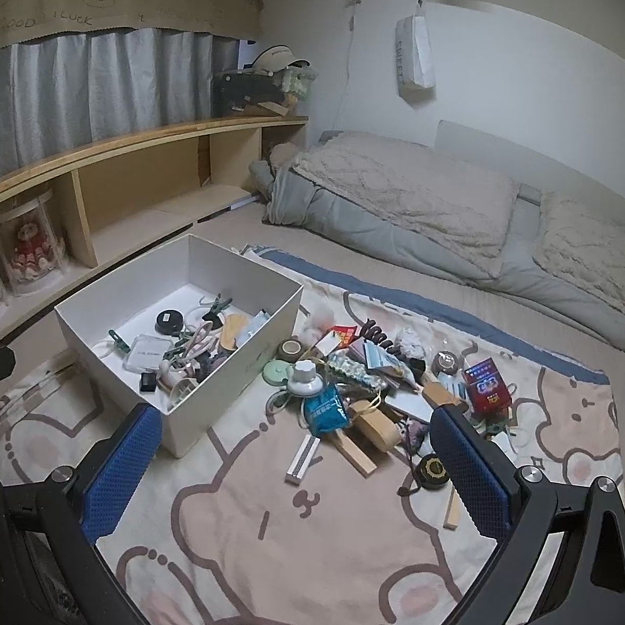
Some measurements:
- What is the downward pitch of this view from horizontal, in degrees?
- around 36°
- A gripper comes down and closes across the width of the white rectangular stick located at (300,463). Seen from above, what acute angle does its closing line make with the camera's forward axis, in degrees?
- around 69°
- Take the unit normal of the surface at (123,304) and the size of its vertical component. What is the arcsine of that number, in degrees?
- around 7°
